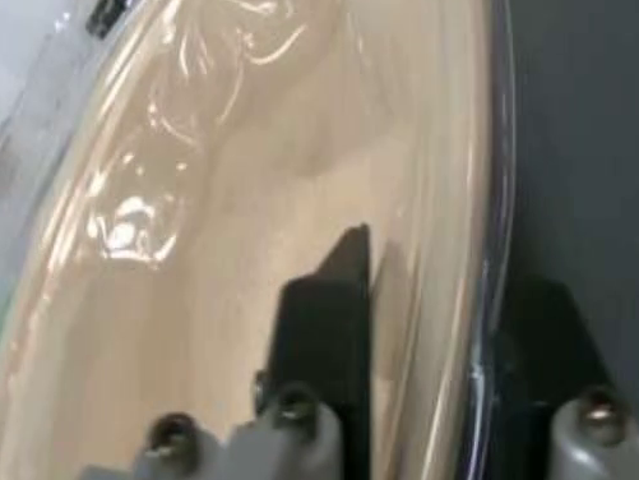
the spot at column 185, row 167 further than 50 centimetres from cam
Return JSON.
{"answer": false}

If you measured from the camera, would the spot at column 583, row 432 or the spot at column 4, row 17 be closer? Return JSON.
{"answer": "spot at column 583, row 432"}

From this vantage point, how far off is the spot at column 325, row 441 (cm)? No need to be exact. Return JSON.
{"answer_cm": 9}

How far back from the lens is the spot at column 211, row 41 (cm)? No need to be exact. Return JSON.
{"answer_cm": 21}

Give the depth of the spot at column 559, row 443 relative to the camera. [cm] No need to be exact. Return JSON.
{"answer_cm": 9}

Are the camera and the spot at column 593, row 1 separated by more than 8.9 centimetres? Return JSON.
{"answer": true}

